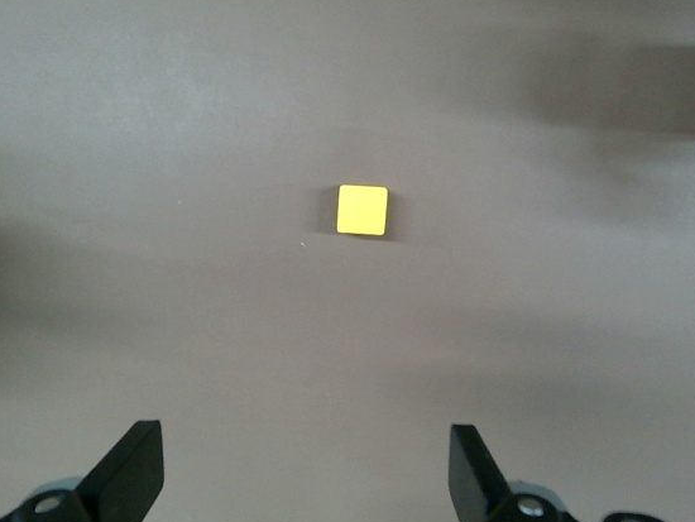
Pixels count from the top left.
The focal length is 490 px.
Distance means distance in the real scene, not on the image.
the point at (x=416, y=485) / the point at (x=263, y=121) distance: 47.7 centimeters
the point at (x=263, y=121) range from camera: 54.7 centimeters
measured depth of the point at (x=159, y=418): 60.4 centimeters
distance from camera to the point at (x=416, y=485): 61.0 centimeters
